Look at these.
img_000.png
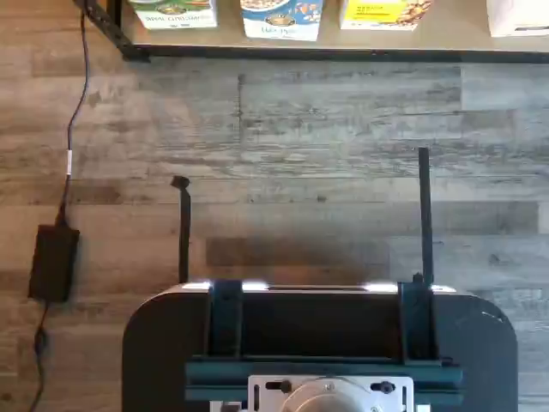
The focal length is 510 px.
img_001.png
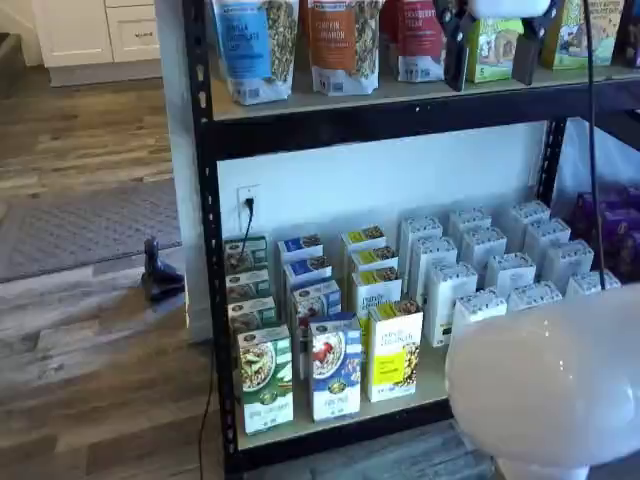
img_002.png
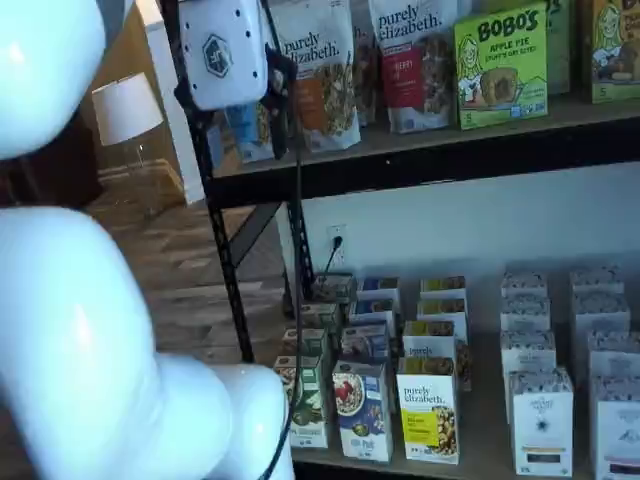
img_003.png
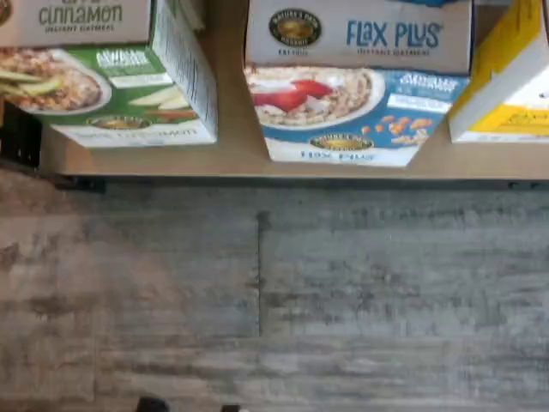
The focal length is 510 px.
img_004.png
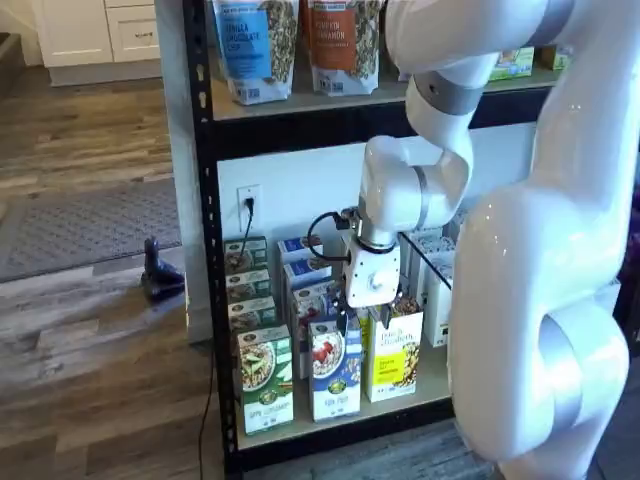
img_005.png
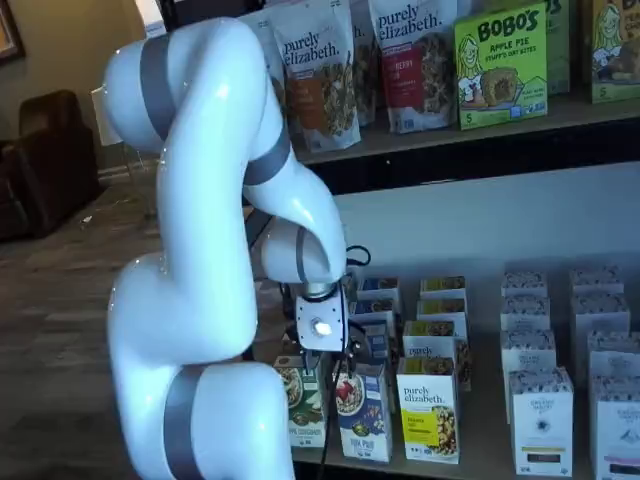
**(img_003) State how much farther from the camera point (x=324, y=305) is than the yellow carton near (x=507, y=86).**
20.7 cm

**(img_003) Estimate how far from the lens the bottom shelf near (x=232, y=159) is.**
48.7 cm

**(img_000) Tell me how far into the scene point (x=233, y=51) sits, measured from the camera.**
94.6 cm

